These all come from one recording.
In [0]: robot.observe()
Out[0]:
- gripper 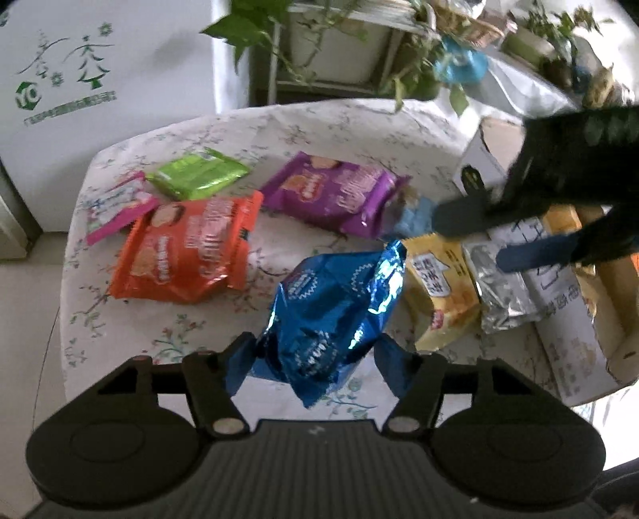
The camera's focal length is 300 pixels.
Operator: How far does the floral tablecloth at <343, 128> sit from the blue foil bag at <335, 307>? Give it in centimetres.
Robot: 31.1 centimetres
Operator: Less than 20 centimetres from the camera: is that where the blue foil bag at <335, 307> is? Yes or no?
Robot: yes
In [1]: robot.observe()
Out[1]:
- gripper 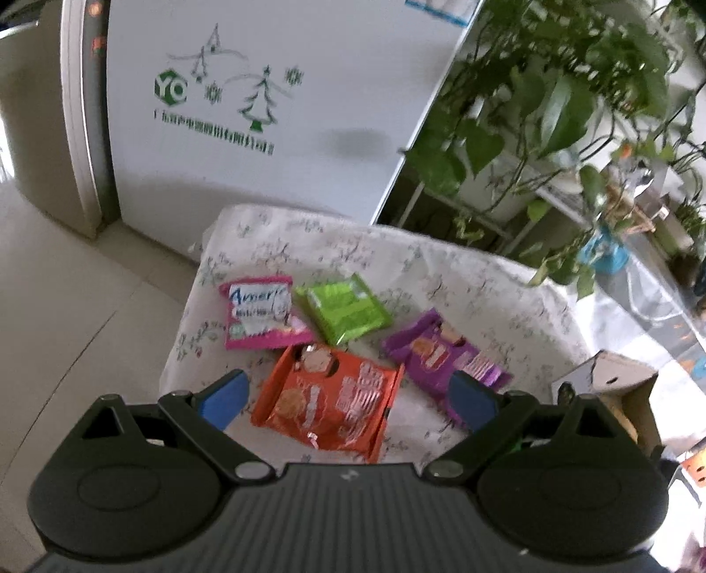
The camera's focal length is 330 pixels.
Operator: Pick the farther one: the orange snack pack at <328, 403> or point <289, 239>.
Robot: point <289, 239>
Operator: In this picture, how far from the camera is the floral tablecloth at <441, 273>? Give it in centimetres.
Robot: 41.5 centimetres
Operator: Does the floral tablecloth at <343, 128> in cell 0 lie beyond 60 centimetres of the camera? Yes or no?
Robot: no
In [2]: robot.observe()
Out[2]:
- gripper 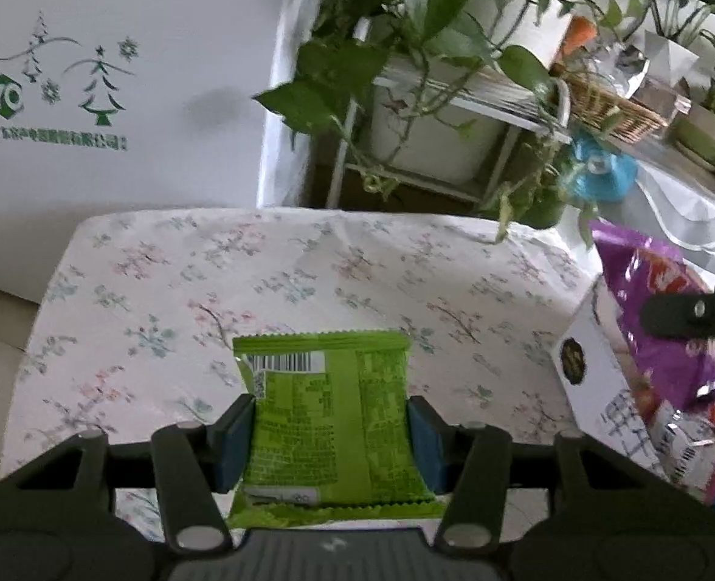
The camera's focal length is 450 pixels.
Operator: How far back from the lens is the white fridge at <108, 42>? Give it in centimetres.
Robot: 33.8 centimetres
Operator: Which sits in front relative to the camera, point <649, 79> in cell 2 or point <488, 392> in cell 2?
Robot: point <488, 392> in cell 2
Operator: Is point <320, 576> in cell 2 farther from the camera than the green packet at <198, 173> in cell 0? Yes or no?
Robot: no
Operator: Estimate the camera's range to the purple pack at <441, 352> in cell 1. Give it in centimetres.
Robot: 29.5 centimetres
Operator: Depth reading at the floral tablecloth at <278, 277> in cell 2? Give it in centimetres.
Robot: 37.5 centimetres
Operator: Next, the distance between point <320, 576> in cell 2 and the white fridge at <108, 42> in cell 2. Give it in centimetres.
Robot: 46.1 centimetres
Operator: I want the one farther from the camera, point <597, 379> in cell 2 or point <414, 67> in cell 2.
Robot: point <414, 67> in cell 2
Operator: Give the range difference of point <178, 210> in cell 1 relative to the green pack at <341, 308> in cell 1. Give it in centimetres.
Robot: 20.2 centimetres
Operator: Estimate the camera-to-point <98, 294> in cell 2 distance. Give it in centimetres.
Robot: 31.3 centimetres
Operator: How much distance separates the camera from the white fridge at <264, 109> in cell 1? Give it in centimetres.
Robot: 33.7 centimetres
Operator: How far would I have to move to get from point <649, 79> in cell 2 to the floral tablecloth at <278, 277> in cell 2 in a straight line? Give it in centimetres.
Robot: 72.7 centimetres
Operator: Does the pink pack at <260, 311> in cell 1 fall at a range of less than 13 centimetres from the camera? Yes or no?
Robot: no
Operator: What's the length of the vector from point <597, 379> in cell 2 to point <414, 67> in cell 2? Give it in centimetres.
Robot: 31.0 centimetres
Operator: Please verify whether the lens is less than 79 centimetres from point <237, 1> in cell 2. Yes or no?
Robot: yes
